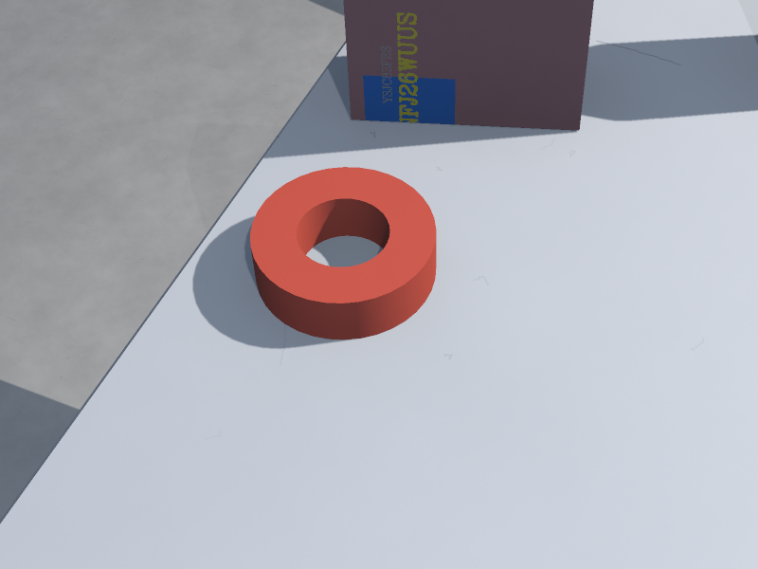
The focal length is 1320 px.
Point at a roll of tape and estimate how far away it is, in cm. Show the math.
Pixel: (348, 289)
Edge pixels: (251, 253), (435, 253)
Apparent span = 435 − 251 = 184 px
Physical span ≈ 6.2 cm
Depth = focal length × physical span / apparent span = 1320 × 6.2 / 184 = 44.5 cm
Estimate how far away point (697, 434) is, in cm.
41.3
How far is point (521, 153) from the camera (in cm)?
49.9
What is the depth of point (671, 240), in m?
0.467
